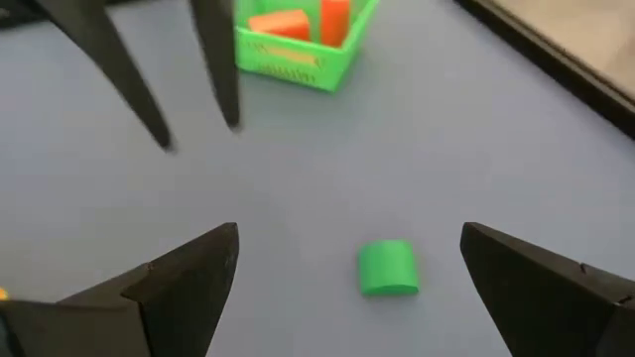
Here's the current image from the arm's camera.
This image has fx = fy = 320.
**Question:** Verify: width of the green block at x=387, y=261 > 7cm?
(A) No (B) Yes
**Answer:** (A)

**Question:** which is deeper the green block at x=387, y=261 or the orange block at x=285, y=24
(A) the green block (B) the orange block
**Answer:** (B)

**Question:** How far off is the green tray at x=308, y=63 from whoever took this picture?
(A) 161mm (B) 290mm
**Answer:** (B)

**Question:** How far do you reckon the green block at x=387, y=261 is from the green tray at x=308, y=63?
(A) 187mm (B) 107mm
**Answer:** (A)

